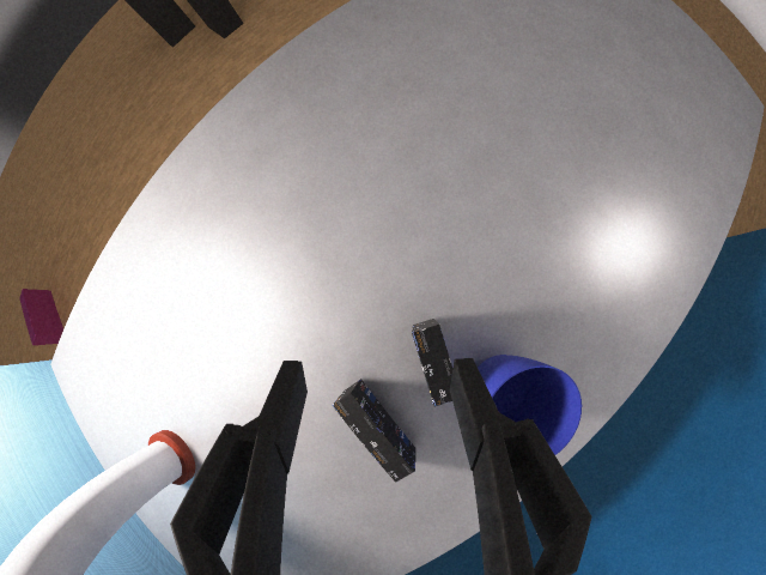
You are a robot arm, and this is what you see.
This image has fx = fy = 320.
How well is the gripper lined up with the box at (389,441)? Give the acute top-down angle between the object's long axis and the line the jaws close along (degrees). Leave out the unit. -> 54
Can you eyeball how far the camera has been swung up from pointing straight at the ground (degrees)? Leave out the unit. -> 7
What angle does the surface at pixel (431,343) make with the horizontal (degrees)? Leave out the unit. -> 0
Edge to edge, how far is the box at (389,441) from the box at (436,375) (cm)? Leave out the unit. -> 6
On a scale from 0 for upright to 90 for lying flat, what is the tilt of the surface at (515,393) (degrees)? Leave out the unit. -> 90
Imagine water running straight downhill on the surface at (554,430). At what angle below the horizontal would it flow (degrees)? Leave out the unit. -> 88
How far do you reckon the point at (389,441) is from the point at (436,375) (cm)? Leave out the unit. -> 10
